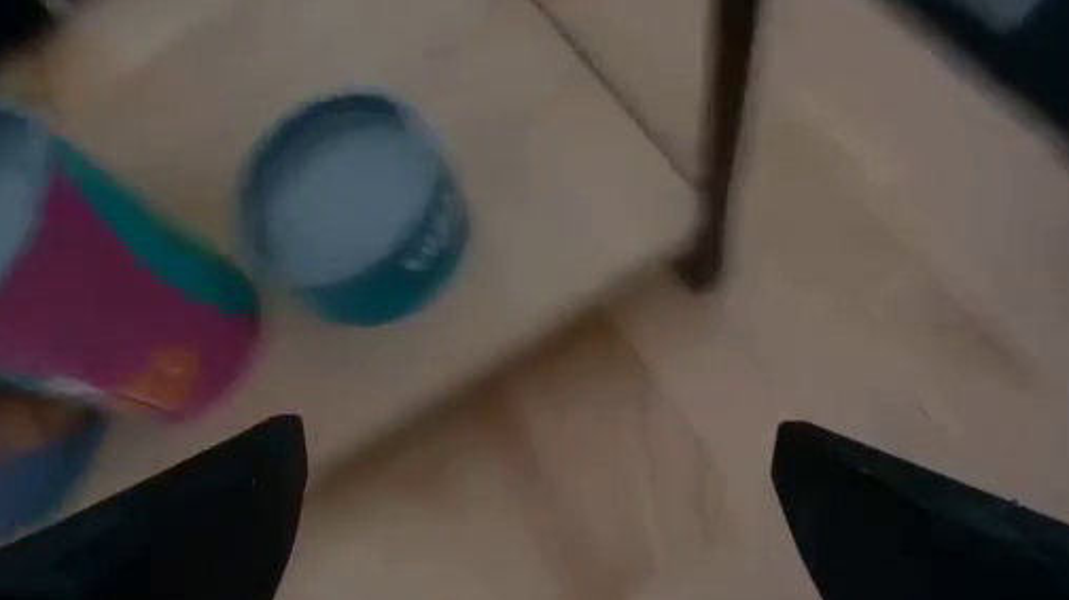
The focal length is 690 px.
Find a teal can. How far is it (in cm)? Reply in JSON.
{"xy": [355, 202], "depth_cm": 19.0}
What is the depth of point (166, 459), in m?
0.22
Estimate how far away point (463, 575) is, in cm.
22.2
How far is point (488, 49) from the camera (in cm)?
23.4
